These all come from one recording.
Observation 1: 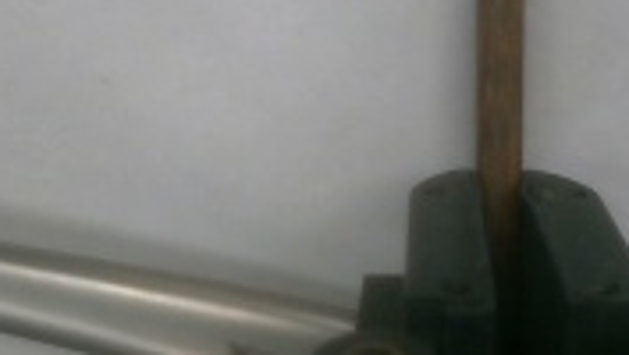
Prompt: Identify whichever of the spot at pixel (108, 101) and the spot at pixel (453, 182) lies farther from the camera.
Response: the spot at pixel (108, 101)

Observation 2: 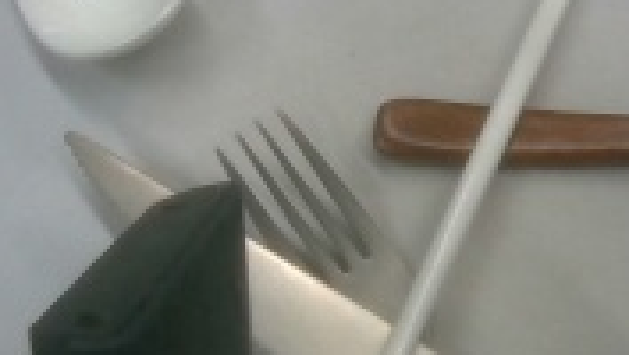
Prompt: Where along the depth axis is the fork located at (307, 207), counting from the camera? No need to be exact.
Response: Estimated at 19 centimeters.

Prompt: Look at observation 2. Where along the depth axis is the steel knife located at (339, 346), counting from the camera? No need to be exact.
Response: Approximately 17 centimeters.

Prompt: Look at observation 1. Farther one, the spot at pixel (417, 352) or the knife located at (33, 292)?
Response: It would be the knife located at (33, 292).

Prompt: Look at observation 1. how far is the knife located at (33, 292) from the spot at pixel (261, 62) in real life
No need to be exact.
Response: That's roughly 4 centimeters.

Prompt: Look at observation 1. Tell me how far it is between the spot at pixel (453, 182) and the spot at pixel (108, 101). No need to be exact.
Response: Looks like 5 centimeters.

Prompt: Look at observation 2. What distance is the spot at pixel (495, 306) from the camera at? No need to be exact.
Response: The camera is 17 centimeters from the spot at pixel (495, 306).

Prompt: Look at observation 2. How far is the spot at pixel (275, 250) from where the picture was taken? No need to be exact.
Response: 19 centimeters.

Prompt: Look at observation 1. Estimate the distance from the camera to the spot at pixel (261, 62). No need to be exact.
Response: Approximately 11 centimeters.

